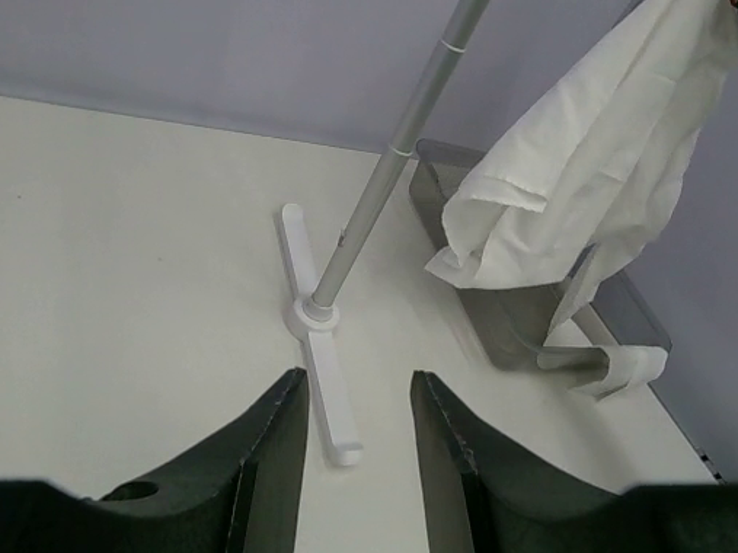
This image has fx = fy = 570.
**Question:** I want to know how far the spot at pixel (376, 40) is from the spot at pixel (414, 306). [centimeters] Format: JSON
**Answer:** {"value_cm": 41.7}

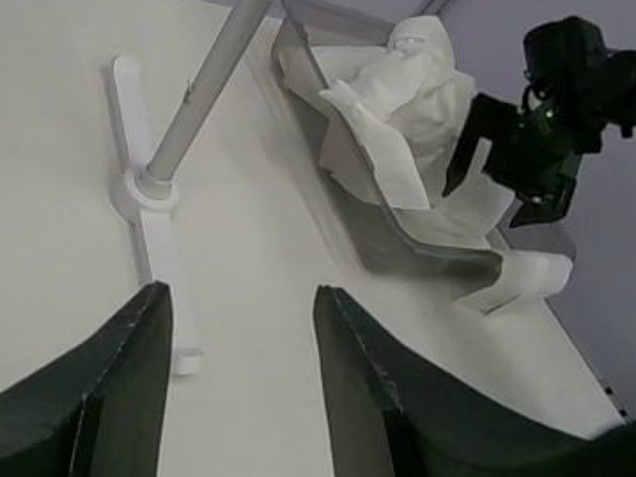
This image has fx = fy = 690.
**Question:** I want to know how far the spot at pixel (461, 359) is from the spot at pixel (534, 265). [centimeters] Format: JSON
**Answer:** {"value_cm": 13.5}

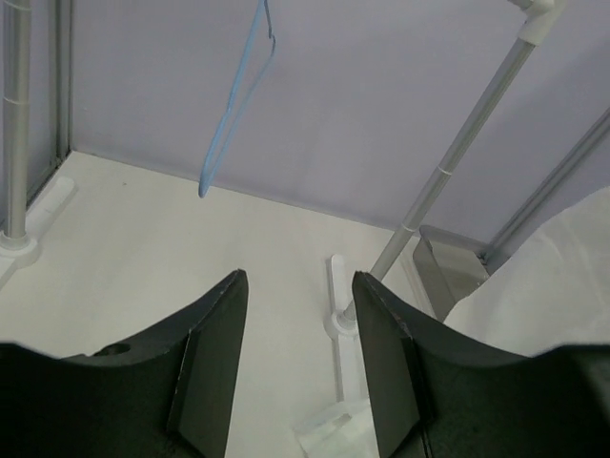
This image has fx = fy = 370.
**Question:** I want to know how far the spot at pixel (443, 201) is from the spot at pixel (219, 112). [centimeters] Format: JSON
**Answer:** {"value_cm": 64.4}

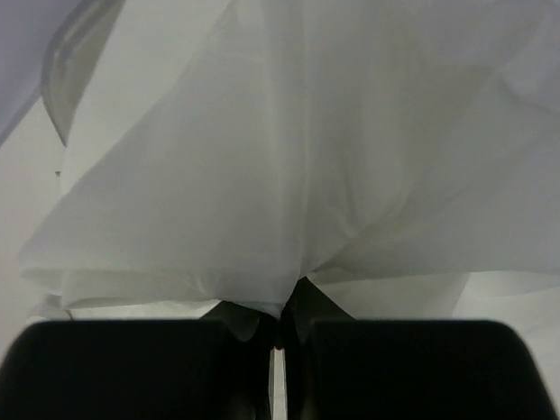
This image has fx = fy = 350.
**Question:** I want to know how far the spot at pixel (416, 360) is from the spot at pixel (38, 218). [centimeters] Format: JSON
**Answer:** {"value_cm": 45.9}

